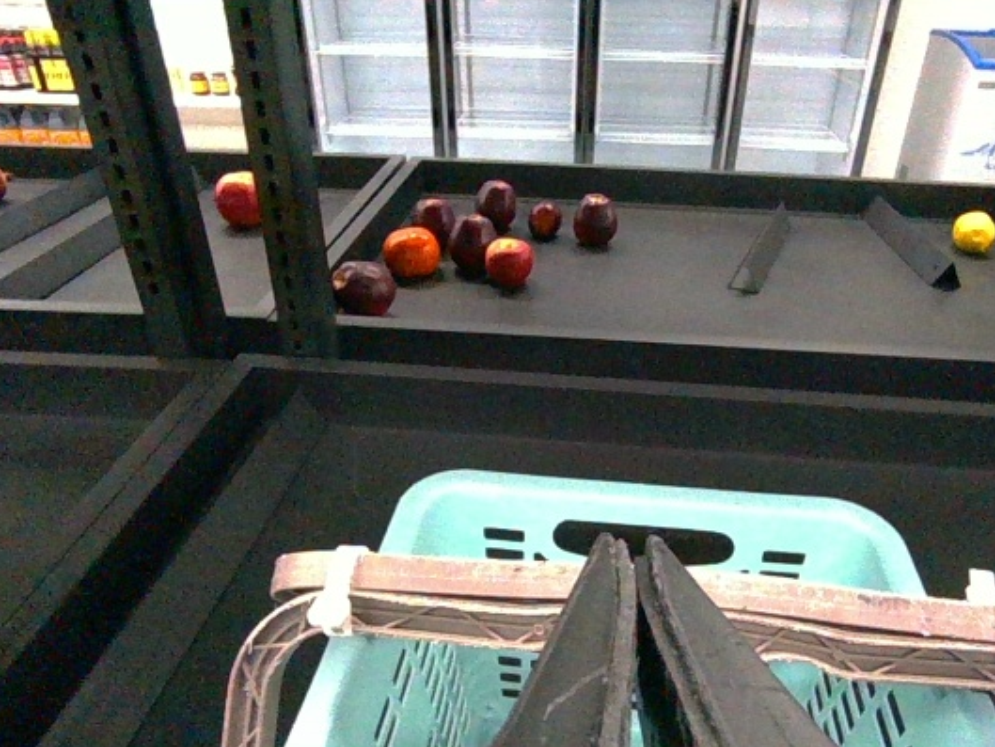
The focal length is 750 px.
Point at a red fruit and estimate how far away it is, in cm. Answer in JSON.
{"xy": [508, 258], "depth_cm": 114.1}
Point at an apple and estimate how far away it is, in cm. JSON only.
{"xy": [362, 285], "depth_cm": 101.1}
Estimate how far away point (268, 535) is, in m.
0.675
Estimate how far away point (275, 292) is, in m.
0.780
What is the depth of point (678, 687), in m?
0.072
